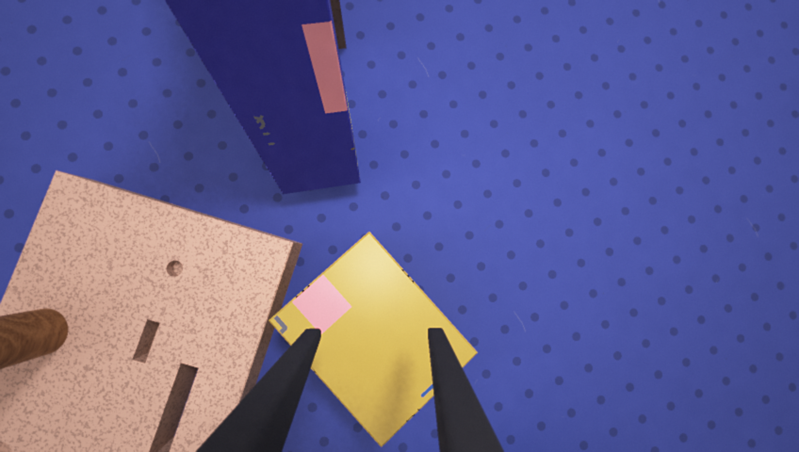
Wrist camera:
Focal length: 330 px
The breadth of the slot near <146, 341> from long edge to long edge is 6 millimeters.
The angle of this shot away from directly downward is 6°.
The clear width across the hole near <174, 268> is 8 millimeters.
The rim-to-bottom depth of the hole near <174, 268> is 6 millimeters.
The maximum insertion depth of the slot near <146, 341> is 11 millimeters.
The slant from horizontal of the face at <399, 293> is 0°.
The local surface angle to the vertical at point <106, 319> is 90°.
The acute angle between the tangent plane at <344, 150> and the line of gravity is 21°.
